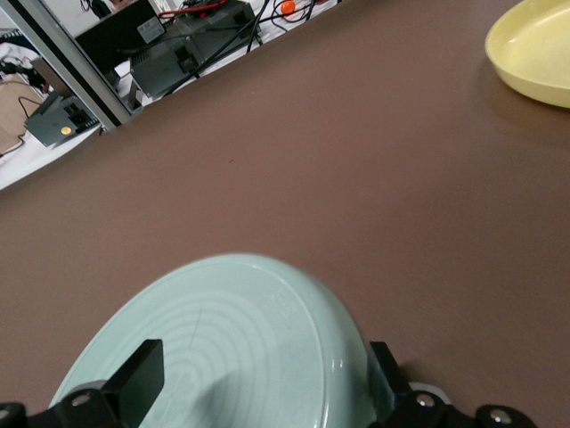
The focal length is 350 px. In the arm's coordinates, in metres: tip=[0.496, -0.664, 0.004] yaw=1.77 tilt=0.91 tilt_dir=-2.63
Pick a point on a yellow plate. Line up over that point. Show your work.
Yellow plate: pixel (527, 44)
Spot straight below the gripper: (266, 348)
Offset right in the picture ≈ 0.204 m
Offset up in the picture ≈ 0.204 m
Picture right, in the arm's axes = (cos(yaw), sin(yaw)) = (cos(1.77), sin(1.77)) = (-0.198, 0.980)
Picture up, in the arm's axes = (-sin(yaw), cos(yaw)) = (-0.980, -0.198)
Move = offset right × picture right + offset up × picture up = 0.204 × (-0.198, 0.980) + 0.204 × (-0.980, -0.198) = (-0.240, 0.160) m
Goal = tip + move = (0.496, -0.664) + (-0.240, 0.160) = (0.256, -0.504) m
Length of the move = √((-0.240)² + 0.160²) = 0.288 m
Lined up already (within 0.02 m)? 0.288 ≥ 0.02, so no
